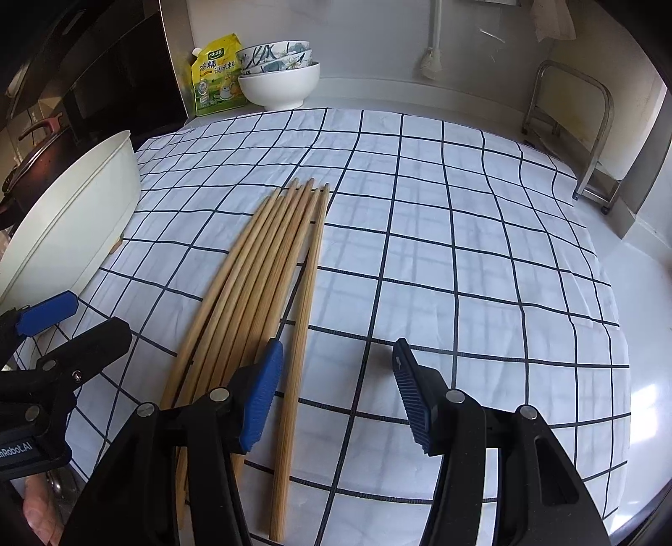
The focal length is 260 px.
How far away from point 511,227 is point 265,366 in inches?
7.99

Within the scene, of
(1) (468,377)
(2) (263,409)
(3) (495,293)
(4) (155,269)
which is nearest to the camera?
(2) (263,409)

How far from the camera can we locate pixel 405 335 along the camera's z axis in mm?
130

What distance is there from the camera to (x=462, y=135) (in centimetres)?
22.3

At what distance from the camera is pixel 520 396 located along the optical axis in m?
0.103

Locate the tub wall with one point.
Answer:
(76, 219)

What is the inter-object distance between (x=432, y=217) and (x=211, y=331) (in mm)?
168

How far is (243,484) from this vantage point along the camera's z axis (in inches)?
3.48

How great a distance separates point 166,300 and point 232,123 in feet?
0.933

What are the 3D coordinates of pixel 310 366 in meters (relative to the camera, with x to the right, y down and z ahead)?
(-0.013, 0.040, 0.123)

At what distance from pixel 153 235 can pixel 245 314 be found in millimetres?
139

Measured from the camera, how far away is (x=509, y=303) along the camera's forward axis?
0.135 meters

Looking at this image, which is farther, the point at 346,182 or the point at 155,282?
the point at 346,182

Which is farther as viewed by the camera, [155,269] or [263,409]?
[155,269]

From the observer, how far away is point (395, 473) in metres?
0.091

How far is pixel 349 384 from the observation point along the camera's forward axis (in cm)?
11.7

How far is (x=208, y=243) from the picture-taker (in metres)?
0.173

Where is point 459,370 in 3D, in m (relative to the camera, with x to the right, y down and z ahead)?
(0.062, 0.043, 0.117)
